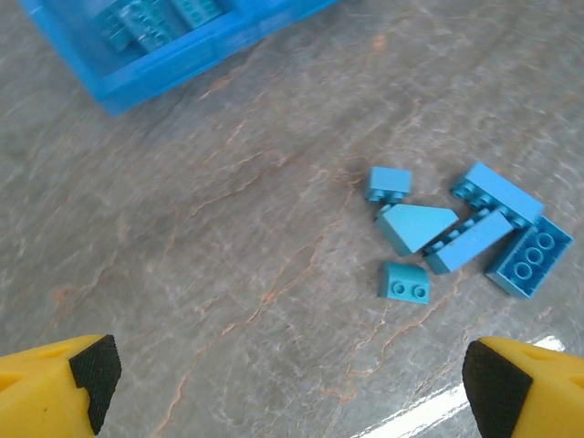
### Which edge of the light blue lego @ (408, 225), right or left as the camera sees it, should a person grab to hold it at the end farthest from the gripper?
Right

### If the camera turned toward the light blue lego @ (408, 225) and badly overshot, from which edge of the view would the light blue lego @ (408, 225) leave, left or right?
Left

